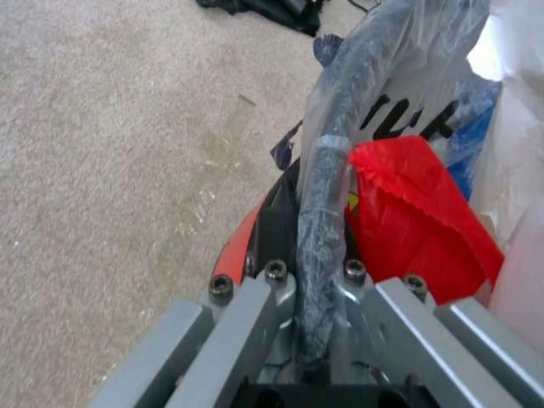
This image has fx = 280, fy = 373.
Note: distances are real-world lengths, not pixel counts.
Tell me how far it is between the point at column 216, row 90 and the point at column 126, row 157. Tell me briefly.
I get 23.0 cm.

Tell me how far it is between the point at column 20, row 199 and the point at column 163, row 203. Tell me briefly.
I get 19.4 cm.

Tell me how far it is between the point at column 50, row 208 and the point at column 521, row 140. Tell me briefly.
I get 53.1 cm.

